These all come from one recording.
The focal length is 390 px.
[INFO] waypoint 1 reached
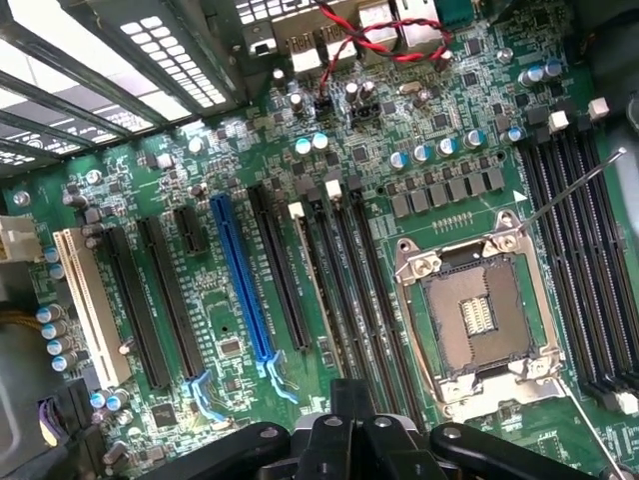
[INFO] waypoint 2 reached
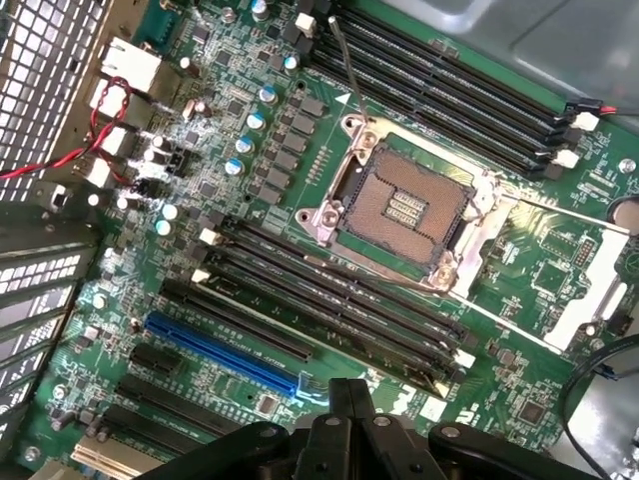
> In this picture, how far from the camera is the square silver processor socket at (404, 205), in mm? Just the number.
215
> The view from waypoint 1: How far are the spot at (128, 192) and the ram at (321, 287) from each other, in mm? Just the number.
118
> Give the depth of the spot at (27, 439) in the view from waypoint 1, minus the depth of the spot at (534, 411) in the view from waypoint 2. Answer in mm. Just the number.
-31
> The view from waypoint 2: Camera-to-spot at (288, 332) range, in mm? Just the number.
222
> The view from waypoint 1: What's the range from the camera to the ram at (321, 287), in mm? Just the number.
212
